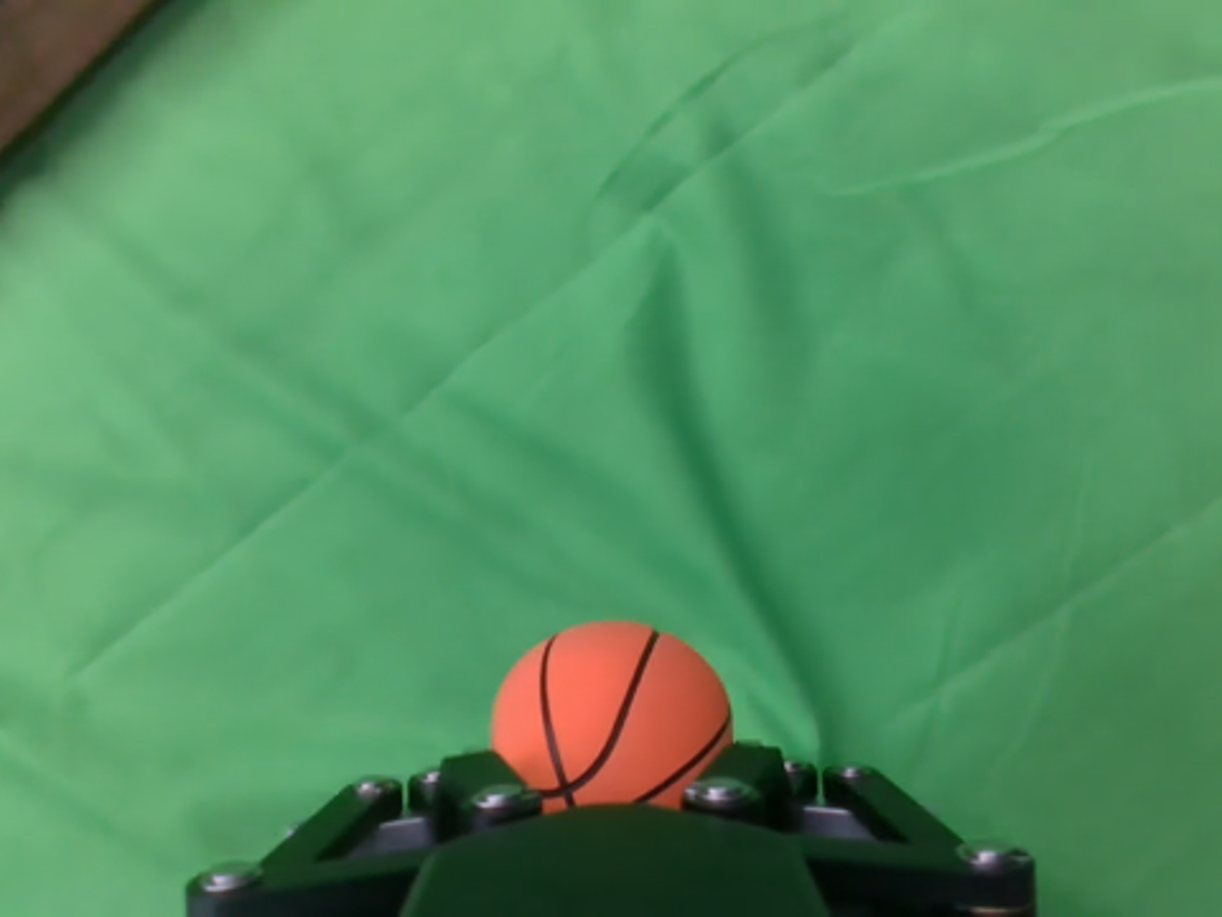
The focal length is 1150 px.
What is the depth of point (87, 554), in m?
0.40
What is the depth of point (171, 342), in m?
0.39
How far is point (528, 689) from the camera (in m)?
0.16
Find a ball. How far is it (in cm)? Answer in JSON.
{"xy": [609, 704], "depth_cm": 15.8}
